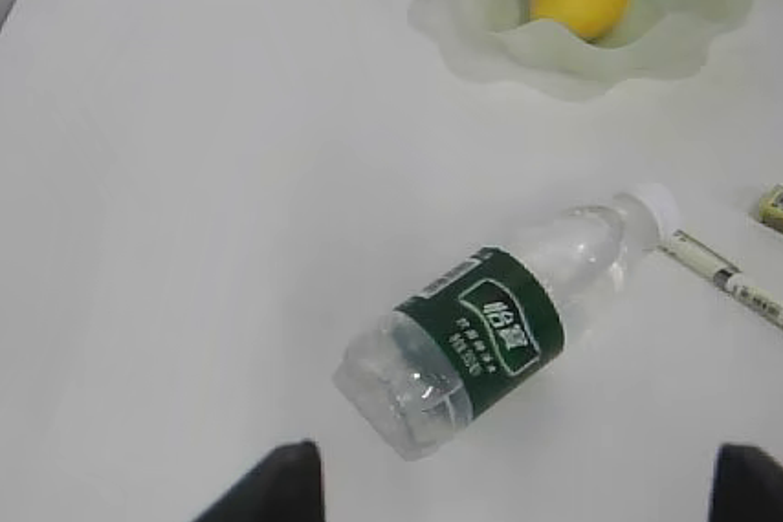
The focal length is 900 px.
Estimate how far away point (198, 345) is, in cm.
42.9
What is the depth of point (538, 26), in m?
0.498
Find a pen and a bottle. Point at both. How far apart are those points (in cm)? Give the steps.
Pen: pixel (681, 246), depth ≈ 46.0 cm
Bottle: pixel (488, 323), depth ≈ 36.9 cm
Difference in the image plane ≈ 10.3 cm
Depth difference = 46.0 - 36.9 = 9.1 cm
Distance = √(difference in the image plane² + depth difference²) = √(10.3² + 9.1²) = 13.7 cm
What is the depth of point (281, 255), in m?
0.466
